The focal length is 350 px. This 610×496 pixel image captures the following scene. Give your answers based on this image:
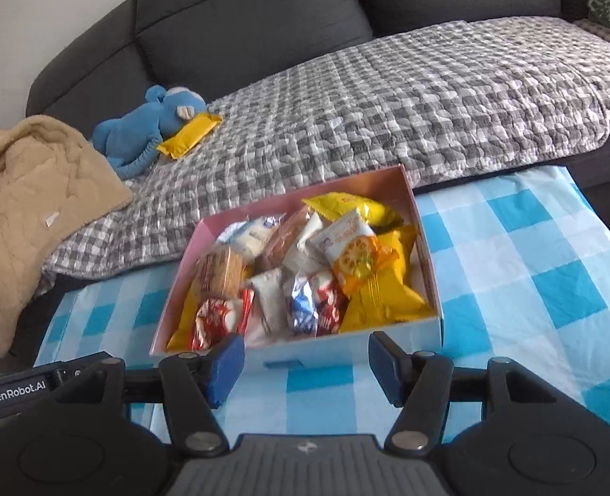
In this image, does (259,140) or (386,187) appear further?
(259,140)

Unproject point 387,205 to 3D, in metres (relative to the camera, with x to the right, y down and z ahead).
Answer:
(0.090, -0.047, 0.372)

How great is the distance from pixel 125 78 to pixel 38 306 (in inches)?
25.40

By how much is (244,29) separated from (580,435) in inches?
35.81

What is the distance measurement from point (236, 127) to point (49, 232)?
414mm

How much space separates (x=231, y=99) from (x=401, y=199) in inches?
21.81

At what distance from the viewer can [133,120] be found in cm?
67.7

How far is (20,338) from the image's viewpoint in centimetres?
64.5

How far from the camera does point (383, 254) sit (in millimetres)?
258

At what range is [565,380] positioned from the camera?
18.5 centimetres

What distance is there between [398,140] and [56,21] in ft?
4.259

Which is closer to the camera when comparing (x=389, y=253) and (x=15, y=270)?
(x=389, y=253)

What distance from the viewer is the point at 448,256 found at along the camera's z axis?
0.306 metres

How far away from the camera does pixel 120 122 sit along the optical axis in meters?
0.692

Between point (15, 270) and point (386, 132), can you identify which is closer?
point (386, 132)

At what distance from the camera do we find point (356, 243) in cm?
27.1

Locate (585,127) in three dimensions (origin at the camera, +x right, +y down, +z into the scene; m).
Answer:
(0.356, -0.157, 0.317)

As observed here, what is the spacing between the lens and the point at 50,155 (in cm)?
72.0

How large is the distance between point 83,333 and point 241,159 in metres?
0.345

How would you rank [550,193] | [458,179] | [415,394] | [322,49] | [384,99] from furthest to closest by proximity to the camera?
[322,49]
[384,99]
[458,179]
[550,193]
[415,394]

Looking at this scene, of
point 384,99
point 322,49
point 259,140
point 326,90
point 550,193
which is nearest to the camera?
point 550,193

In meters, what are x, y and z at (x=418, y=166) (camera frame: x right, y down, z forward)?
(0.127, -0.091, 0.369)

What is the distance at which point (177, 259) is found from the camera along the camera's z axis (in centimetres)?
46.8
